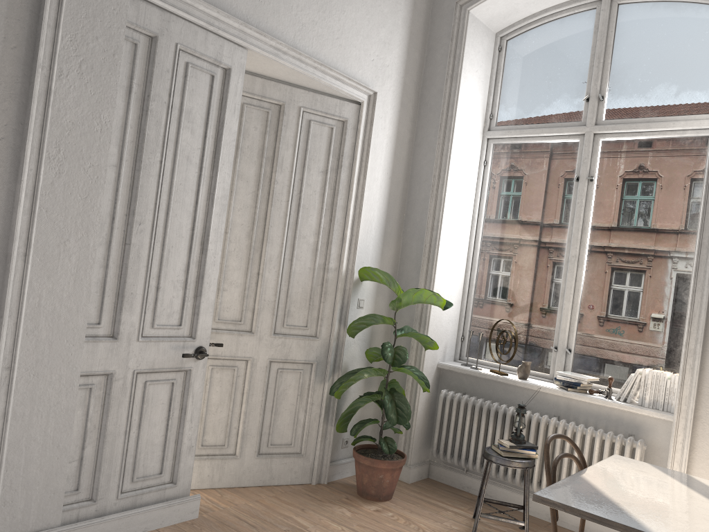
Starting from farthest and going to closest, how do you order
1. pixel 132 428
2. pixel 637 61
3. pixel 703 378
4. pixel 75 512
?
1. pixel 637 61
2. pixel 703 378
3. pixel 132 428
4. pixel 75 512

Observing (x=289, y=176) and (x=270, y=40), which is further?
(x=289, y=176)

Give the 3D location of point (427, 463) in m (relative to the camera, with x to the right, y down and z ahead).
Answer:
(0.59, 1.55, 4.96)

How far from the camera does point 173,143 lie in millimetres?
3373

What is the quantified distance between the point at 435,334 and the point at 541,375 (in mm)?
865

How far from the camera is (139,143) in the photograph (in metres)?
3.21

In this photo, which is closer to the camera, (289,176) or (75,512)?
(75,512)

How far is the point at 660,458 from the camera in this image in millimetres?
3957

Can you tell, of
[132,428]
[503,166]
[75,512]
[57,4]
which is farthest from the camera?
[503,166]

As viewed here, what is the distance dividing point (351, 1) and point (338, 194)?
1352mm

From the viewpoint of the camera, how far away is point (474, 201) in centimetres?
518

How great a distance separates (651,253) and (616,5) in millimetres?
1890

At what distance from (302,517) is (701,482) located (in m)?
2.27

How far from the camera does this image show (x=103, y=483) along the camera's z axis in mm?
3226

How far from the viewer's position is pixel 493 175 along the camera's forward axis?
5138 millimetres

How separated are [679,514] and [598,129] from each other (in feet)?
9.76

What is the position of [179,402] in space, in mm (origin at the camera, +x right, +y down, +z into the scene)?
(-1017, 765, 3571)

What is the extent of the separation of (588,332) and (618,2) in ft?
8.11

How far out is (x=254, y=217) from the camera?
4.21 m

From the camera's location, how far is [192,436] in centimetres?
364

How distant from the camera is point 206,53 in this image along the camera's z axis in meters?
3.46

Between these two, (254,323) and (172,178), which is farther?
(254,323)

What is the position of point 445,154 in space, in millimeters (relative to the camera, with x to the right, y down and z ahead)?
(719, -919, 4846)
